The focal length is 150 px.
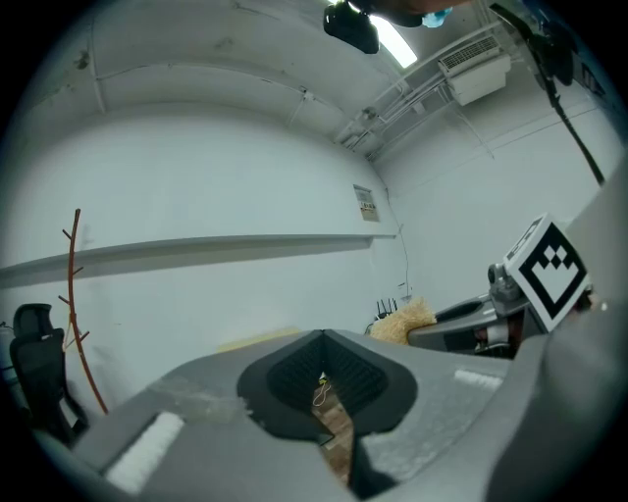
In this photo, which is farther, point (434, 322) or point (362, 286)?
point (362, 286)

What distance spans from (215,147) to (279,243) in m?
1.00

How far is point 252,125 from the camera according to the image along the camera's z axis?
1166 mm

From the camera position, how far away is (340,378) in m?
0.08

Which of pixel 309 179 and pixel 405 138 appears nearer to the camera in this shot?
pixel 309 179

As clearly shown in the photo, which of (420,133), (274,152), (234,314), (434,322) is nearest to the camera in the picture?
(434,322)

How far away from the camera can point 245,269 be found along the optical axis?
3.421 feet

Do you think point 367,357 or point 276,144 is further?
point 276,144

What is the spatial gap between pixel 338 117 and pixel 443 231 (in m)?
2.05

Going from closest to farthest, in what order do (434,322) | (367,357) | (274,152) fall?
1. (367,357)
2. (434,322)
3. (274,152)

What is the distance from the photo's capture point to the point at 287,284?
1.20m

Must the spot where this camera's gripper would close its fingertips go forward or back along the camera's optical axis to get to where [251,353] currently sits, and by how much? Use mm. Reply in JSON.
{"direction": "back", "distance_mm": 46}

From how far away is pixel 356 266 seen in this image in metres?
1.71

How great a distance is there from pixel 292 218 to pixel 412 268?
1.92 m

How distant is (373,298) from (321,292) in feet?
2.66

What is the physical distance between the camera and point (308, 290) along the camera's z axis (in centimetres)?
129.8

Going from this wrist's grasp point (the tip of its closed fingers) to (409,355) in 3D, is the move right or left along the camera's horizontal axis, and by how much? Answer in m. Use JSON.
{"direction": "right", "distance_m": 0.038}

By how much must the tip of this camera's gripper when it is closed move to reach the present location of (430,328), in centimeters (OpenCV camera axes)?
(11.9, 3.1, 1.9)

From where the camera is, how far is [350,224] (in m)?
1.58

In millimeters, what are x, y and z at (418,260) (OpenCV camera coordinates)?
(1510, 107, 1925)

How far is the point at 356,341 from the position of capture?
8.2 centimetres

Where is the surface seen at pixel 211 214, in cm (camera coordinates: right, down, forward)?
(-69.6, -26.0, 85.0)

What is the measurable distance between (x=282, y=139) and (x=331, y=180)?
0.70 m

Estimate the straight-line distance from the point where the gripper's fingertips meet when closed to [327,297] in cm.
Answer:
134.0

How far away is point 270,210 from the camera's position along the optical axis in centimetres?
109.9

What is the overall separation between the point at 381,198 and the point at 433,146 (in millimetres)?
1102

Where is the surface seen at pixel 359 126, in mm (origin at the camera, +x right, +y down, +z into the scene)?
(608, -1763, 1646)
